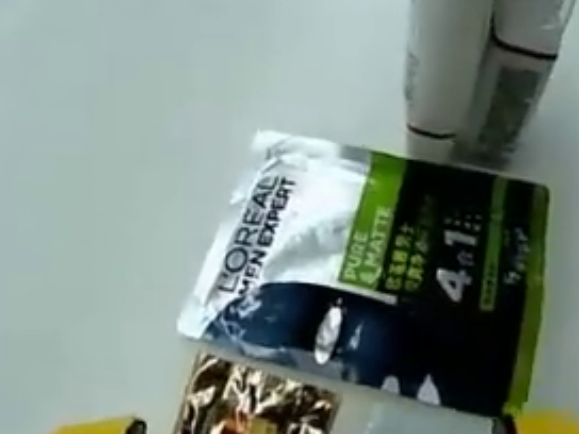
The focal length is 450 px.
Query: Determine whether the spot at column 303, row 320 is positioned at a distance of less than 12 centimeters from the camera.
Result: no
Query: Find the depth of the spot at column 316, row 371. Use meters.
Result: 0.183 meters
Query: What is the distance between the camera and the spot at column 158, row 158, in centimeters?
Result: 25.1 centimeters
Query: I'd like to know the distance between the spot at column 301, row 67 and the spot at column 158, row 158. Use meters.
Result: 0.104 meters
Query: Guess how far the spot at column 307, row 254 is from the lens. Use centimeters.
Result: 20.7 centimeters
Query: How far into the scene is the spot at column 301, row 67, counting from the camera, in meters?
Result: 0.272 meters
